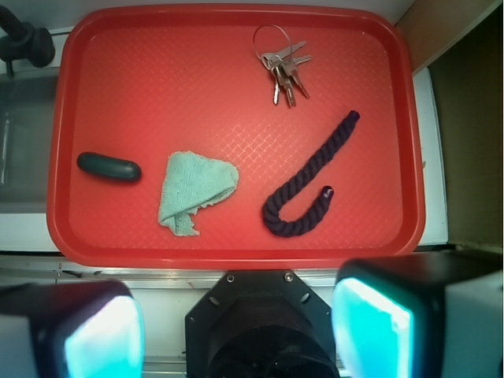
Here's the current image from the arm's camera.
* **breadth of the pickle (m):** 0.02
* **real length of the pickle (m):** 0.07
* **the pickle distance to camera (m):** 0.27
